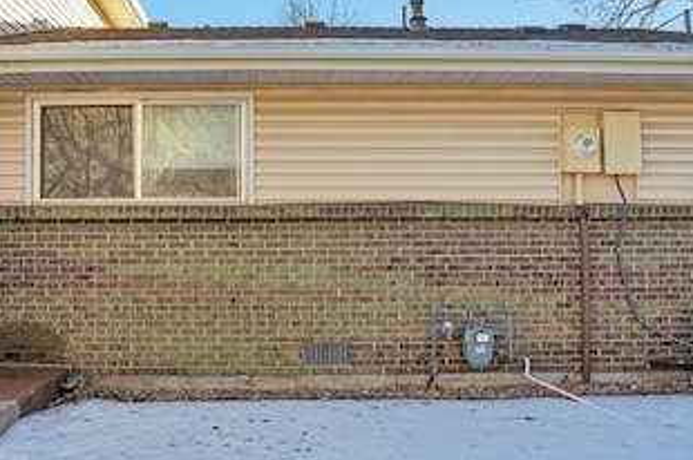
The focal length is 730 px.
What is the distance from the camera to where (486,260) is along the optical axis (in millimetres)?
6260

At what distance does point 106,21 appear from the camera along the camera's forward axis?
40.5 ft

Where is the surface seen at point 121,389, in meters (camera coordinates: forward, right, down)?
(5.79, -1.84, 1.30)

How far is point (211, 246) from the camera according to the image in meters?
5.97

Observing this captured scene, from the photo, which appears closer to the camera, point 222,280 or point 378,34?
point 222,280

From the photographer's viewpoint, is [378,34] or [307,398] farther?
[378,34]

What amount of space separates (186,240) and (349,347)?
1623 millimetres

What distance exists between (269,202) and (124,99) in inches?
58.2

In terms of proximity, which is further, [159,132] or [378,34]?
[378,34]

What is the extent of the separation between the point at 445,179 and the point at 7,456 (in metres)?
3.93

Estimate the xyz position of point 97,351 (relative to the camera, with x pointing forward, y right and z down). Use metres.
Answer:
(5.86, -2.06, 1.00)

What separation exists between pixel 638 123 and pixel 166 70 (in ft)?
12.8

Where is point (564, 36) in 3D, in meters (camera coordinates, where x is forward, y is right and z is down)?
(7.36, 2.09, -1.88)

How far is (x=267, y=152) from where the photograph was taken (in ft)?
19.9

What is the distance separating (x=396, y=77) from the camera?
5.74 metres

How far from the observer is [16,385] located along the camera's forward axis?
5.10 meters

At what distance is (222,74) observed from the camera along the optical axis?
564cm

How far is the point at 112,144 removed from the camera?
19.7 feet

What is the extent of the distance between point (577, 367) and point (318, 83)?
10.5ft

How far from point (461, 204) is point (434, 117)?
30.0 inches

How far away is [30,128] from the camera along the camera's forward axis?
5892mm
